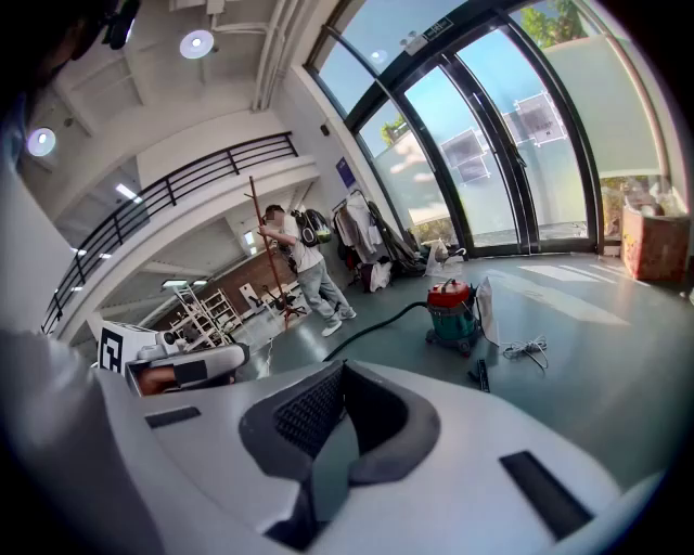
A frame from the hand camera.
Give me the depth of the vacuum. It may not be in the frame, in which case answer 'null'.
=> Roughly 85 centimeters.
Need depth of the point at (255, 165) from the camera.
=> Roughly 249 centimeters.
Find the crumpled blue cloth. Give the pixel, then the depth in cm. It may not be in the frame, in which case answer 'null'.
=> null
